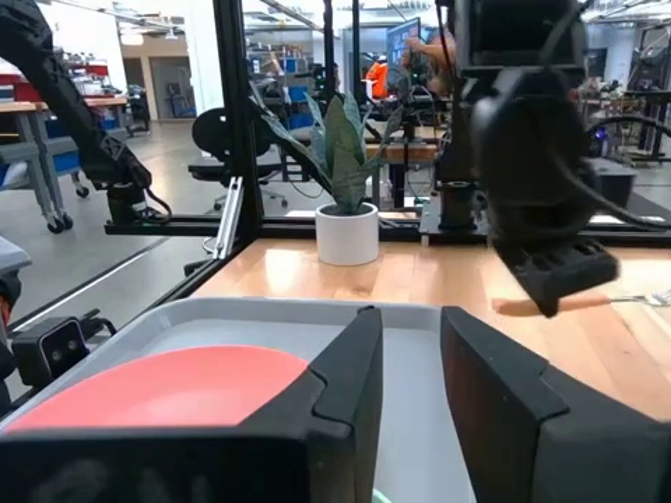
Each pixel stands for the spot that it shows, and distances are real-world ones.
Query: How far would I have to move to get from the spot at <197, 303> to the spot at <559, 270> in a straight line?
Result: Best guess: 15.4 inches.
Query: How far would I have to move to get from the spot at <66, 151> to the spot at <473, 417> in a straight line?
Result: Best guess: 173.3 inches.
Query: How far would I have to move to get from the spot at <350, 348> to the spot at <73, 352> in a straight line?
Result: Best guess: 16.5 inches.
